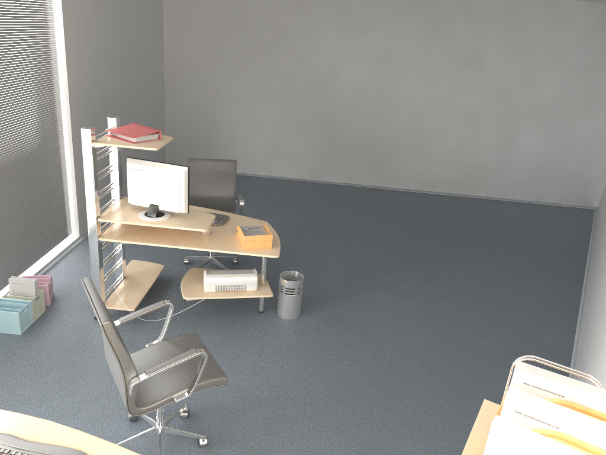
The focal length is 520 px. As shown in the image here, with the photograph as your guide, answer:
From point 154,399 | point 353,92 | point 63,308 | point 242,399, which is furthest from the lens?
point 353,92

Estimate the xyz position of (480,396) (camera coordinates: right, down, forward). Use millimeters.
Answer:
(1278, 1218, 3784)

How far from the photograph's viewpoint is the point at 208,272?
4.28 m

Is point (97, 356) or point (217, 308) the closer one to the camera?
point (97, 356)

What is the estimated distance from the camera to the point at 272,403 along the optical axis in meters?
3.53

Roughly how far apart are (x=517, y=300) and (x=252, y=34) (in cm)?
524

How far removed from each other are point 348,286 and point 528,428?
4.05m

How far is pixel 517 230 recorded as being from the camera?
23.5 feet

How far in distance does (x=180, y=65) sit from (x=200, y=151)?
4.38ft

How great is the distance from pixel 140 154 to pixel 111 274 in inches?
128

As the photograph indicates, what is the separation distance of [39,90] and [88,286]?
2.82 metres

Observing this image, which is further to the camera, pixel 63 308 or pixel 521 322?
pixel 521 322

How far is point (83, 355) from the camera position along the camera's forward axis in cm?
384

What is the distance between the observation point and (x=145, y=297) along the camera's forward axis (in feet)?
15.3

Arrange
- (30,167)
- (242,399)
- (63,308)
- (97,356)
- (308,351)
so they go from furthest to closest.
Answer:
1. (30,167)
2. (63,308)
3. (308,351)
4. (97,356)
5. (242,399)

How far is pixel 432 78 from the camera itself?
783cm

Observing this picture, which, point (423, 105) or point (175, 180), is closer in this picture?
point (175, 180)

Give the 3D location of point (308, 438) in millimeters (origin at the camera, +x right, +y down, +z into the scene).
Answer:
(31, 1311, 3262)

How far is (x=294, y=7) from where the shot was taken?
758cm

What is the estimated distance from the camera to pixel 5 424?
2.20m

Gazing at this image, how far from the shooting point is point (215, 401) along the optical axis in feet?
11.5

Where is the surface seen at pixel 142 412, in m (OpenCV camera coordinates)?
(-0.83, 0.95, 2.70)

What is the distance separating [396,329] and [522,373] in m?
3.34
